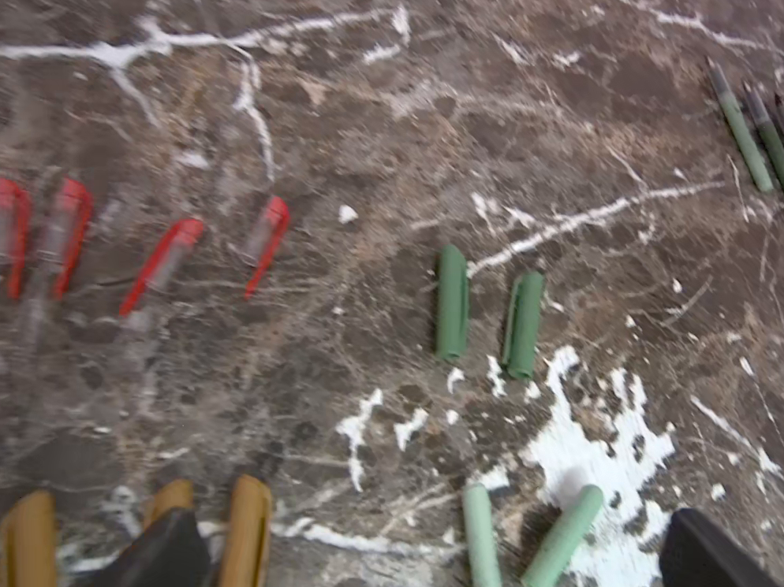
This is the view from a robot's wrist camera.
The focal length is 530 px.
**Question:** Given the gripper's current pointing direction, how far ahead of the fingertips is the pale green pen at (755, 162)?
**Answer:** 34.8 cm

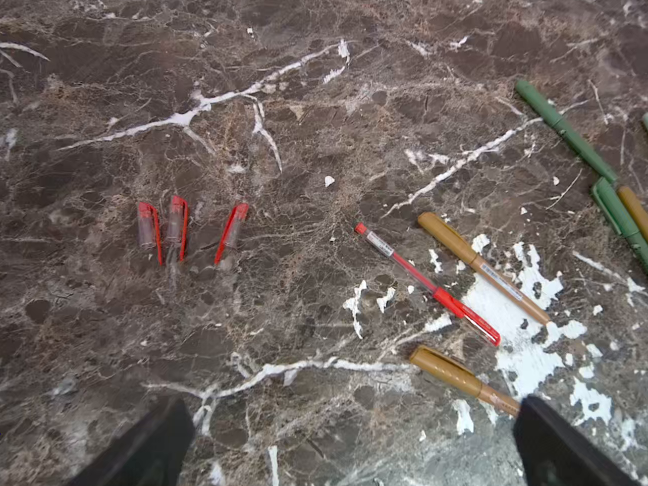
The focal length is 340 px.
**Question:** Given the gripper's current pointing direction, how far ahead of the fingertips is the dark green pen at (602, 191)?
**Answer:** 24.9 cm

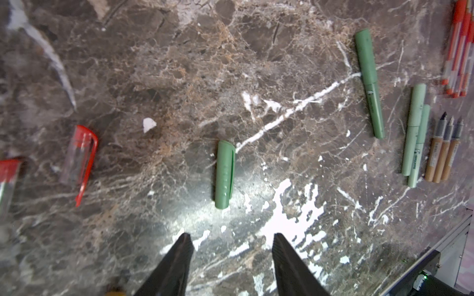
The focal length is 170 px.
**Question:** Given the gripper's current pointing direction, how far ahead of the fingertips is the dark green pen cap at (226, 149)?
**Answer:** 6.5 cm

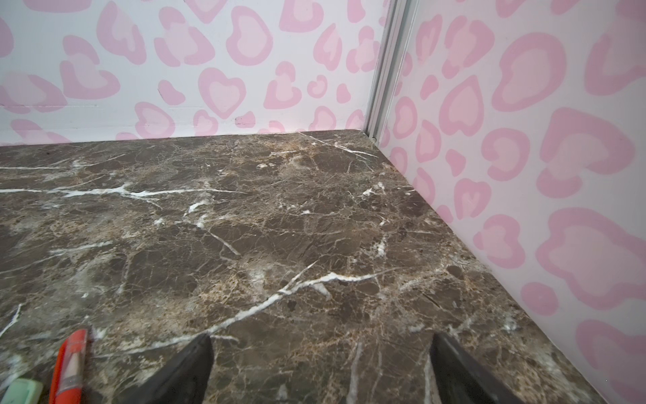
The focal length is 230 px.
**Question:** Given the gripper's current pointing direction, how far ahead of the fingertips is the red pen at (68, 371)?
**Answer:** 2.2 cm

